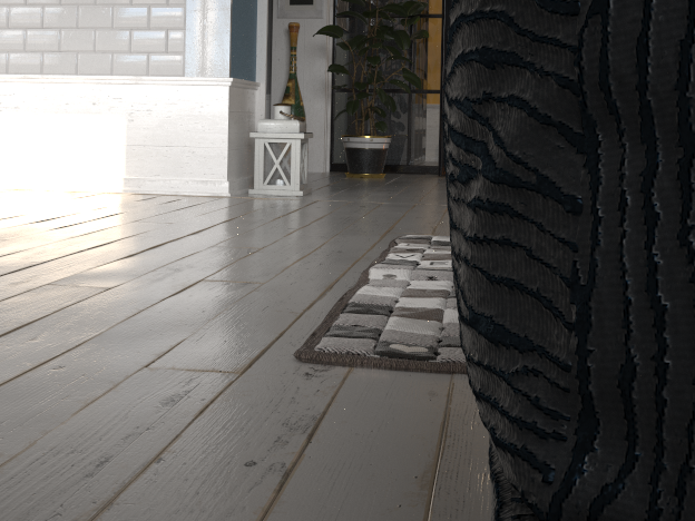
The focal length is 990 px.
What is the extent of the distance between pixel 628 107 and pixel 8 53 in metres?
5.06

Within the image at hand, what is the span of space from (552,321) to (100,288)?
189 centimetres

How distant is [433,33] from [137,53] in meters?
3.12

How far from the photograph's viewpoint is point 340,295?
2.22 metres

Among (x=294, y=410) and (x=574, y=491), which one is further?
(x=294, y=410)

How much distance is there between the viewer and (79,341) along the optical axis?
1.72m

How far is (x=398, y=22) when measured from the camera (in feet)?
24.4

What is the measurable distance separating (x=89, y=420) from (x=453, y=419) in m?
0.47

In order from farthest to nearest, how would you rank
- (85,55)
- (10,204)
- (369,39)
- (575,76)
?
(369,39)
(85,55)
(10,204)
(575,76)

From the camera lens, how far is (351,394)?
1.43 meters

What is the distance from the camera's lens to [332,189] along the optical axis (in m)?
5.59

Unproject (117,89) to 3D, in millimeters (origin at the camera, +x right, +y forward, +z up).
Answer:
(-1176, 4953, 869)

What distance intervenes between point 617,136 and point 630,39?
0.04 meters

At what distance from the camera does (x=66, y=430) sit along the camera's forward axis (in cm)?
124

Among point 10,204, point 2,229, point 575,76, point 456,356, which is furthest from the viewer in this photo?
point 10,204

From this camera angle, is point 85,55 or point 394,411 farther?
point 85,55

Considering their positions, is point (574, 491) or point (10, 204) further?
point (10, 204)

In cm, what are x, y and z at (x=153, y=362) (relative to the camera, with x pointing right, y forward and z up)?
(-31, 160, -16)

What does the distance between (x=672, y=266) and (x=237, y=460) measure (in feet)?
2.69

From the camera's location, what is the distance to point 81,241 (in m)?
3.05

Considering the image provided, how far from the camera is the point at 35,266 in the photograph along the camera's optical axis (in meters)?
2.53

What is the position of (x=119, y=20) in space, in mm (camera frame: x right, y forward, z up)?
(-1157, 4876, 1212)

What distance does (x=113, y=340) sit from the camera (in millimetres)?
1737
